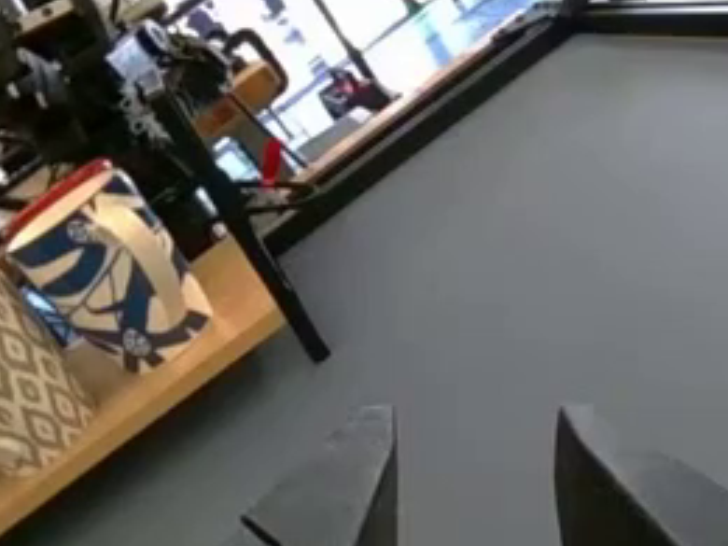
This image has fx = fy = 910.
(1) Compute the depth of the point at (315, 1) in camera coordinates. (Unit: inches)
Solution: around 114.9 in
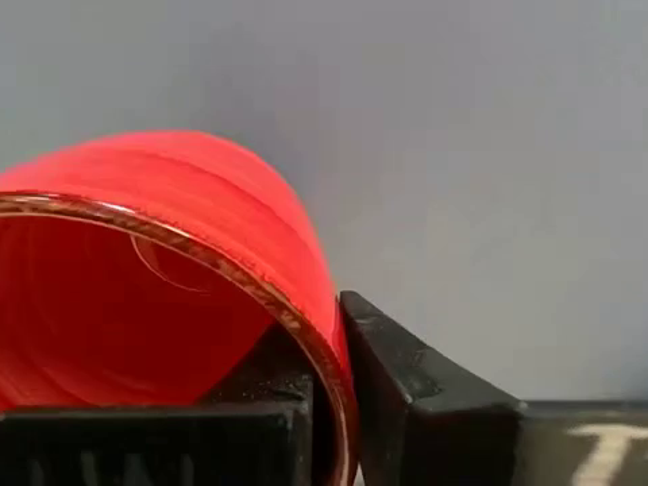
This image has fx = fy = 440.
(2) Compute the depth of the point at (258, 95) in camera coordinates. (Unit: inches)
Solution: around 6.7 in
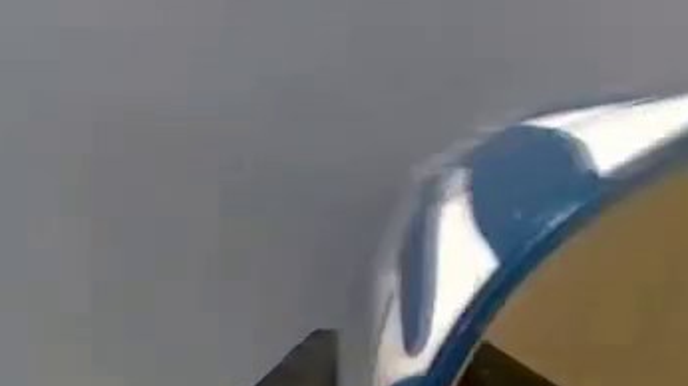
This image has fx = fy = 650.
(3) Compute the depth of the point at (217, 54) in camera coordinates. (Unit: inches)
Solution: around 6.7 in
